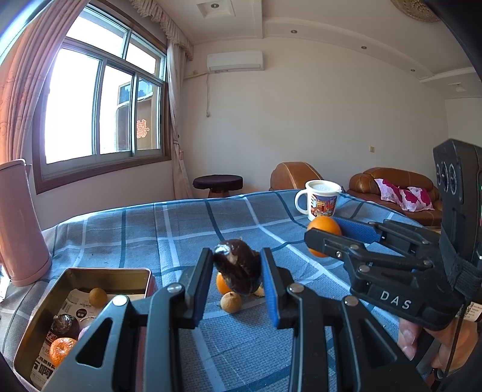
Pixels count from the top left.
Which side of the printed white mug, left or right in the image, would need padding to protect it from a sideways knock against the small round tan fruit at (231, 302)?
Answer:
Left
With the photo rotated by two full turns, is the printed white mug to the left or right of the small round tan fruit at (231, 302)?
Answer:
Right
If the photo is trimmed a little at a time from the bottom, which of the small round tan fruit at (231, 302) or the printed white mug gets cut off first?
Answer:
The small round tan fruit
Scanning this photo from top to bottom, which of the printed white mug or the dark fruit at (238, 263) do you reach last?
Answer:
The dark fruit
